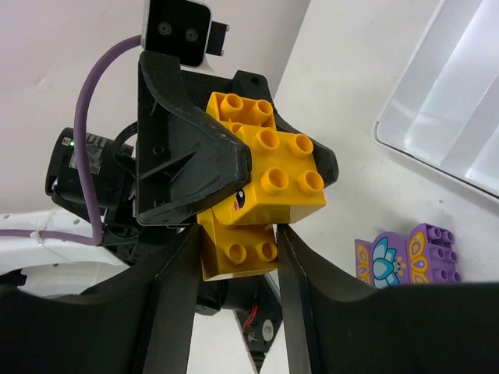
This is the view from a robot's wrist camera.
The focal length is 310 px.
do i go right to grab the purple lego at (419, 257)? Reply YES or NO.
YES

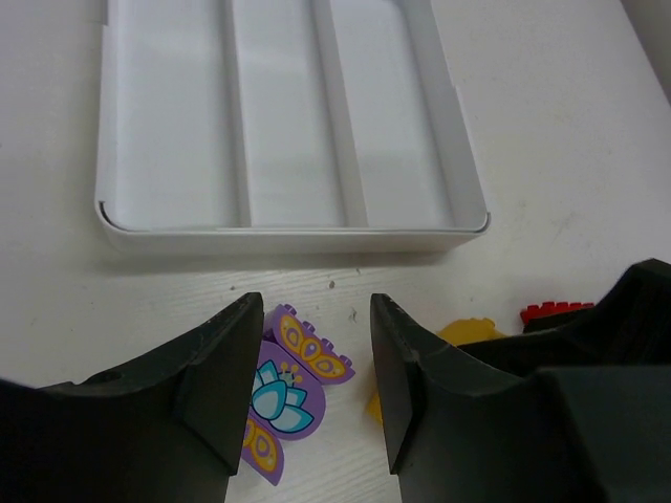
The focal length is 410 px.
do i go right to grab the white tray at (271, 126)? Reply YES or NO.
NO

